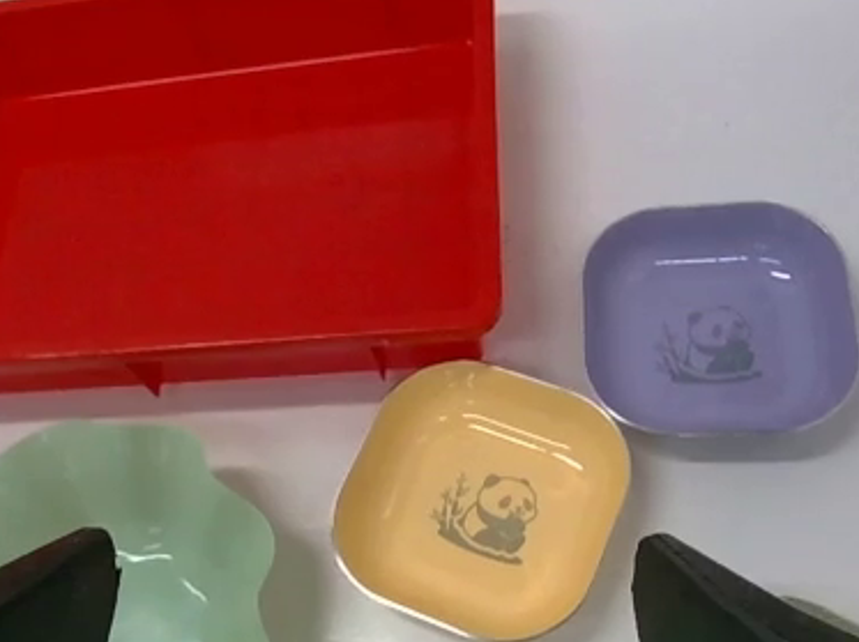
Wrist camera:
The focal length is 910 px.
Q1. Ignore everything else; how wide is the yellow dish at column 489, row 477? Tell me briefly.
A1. Somewhere near 5.6 inches.

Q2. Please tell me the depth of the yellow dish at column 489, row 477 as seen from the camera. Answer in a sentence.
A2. It's about 20.1 inches away.

